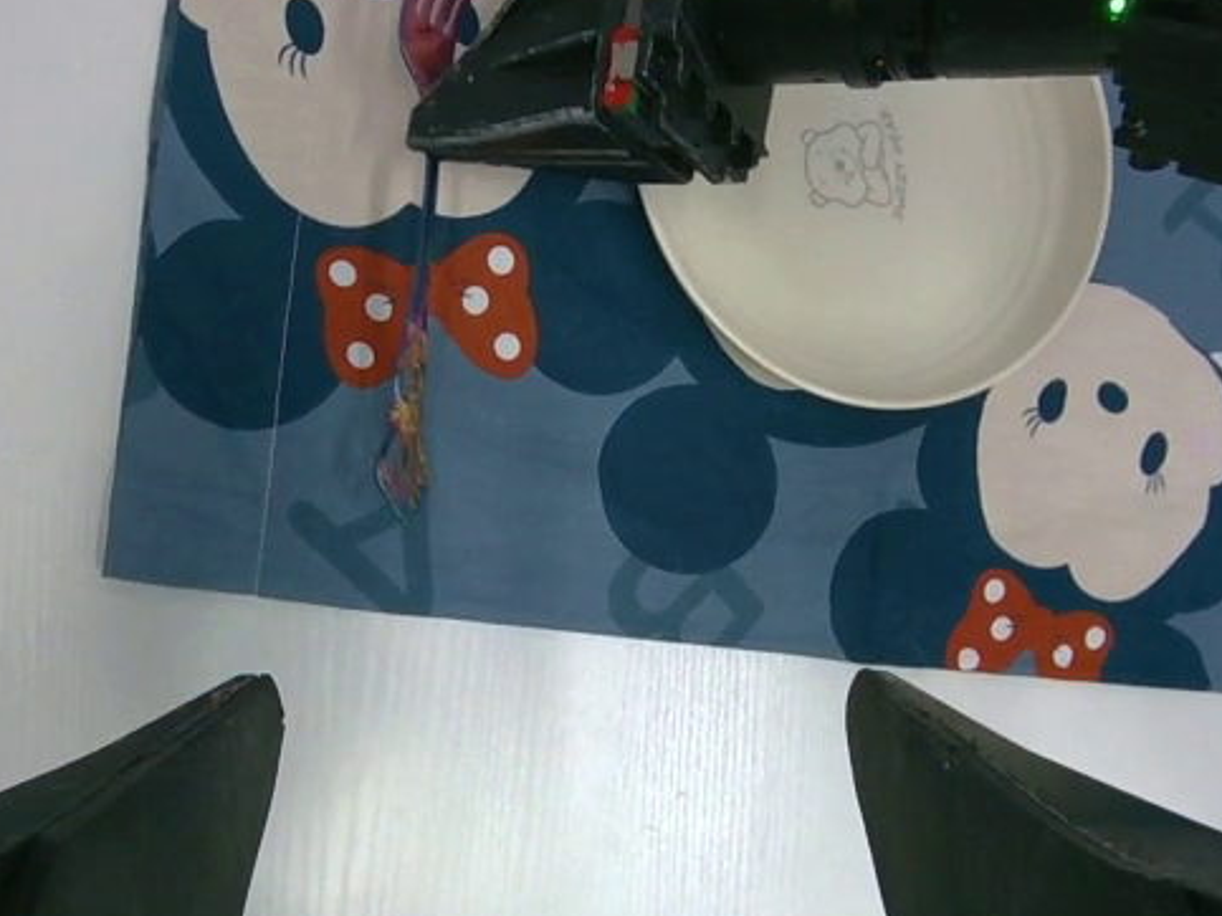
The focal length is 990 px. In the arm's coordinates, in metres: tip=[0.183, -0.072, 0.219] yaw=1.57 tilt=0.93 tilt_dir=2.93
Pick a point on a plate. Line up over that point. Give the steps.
Plate: at (909, 241)
Spot straight below the gripper: (414, 642)
Gap right in the picture ≈ 0.197 m
Gap up in the picture ≈ 0.158 m
Picture right, in the arm's axes = (cos(yaw), sin(yaw)) = (cos(1.57), sin(1.57)) = (0.001, 1.000)
Picture up, in the arm's axes = (-sin(yaw), cos(yaw)) = (-1.000, 0.001)
Move = gap right * picture right + gap up * picture up = 0.197 * (0.001, 1.000) + 0.158 * (-1.000, 0.001) = (-0.158, 0.197) m
New position = tip + move = (0.183, -0.072) + (-0.158, 0.197) = (0.025, 0.125) m
Distance to move = sqrt((-0.158)^2 + 0.197^2) = 0.253 m
Lined up before moving (within 0.02 m)? 0.253 >= 0.02, so no
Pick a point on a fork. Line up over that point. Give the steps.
Fork: at (398, 461)
Spot straight below the gripper: (414, 642)
Gap right in the picture ≈ -0.006 m
Gap up in the picture ≈ 0.064 m
Picture right, in the arm's axes = (cos(yaw), sin(yaw)) = (cos(1.57), sin(1.57)) = (0.001, 1.000)
Picture up, in the arm's axes = (-sin(yaw), cos(yaw)) = (-1.000, 0.001)
Move = gap right * picture right + gap up * picture up = -0.006 * (0.001, 1.000) + 0.064 * (-1.000, 0.001) = (-0.064, -0.006) m
New position = tip + move = (0.183, -0.072) + (-0.064, -0.006) = (0.119, -0.078) m
Distance to move = sqrt((-0.064)^2 + (-0.006)^2) = 0.064 m
Lined up before moving (within 0.02 m)? 0.064 >= 0.02, so no
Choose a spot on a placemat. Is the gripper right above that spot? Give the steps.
Placemat: at (1129, 517)
Spot straight below the gripper: (414, 642)
Gap right in the picture ≈ 0.308 m
Gap up in the picture ≈ 0.049 m
Picture right, in the arm's axes = (cos(yaw), sin(yaw)) = (cos(1.57), sin(1.57)) = (0.001, 1.000)
Picture up, in the arm's axes = (-sin(yaw), cos(yaw)) = (-1.000, 0.001)
Move = gap right * picture right + gap up * picture up = 0.308 * (0.001, 1.000) + 0.049 * (-1.000, 0.001) = (-0.049, 0.308) m
New position = tip + move = (0.183, -0.072) + (-0.049, 0.308) = (0.134, 0.236) m
Distance to move = sqrt((-0.049)^2 + 0.308^2) = 0.312 m
Lined up (within 0.02 m)? 0.312 >= 0.02, so no
